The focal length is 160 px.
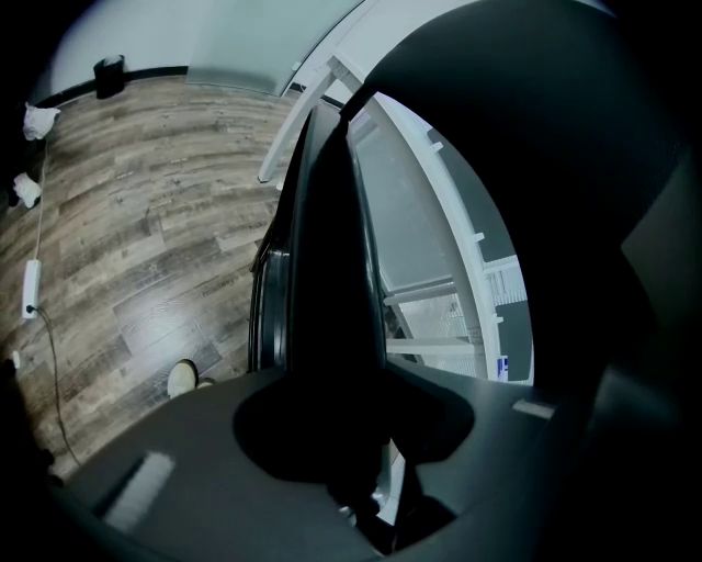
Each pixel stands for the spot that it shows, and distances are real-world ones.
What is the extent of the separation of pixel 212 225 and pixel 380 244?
103.9 cm

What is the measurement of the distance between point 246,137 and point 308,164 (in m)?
1.23

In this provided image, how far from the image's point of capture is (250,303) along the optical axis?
2.164 feet

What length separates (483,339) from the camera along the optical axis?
1.412 feet

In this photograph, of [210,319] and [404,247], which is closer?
[210,319]

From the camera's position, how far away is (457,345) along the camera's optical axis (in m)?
0.53

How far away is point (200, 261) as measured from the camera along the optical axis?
0.55 metres

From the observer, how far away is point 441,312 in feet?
3.65

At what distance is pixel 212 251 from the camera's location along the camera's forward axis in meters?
0.59

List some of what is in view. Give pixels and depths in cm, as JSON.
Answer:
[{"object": "dark chair panel", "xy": [329, 274], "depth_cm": 8.7}]

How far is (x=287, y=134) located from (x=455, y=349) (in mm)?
1126

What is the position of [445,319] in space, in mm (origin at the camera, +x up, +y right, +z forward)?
(-309, 721, 1113)

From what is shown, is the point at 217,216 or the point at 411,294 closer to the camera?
the point at 217,216

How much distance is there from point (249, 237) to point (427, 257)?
1040mm

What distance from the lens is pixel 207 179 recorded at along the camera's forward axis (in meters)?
0.60

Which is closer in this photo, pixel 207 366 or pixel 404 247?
pixel 207 366

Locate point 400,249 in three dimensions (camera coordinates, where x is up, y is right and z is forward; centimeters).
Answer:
(20.3, 36.3, 112.1)

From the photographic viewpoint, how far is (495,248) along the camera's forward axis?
2.353 ft
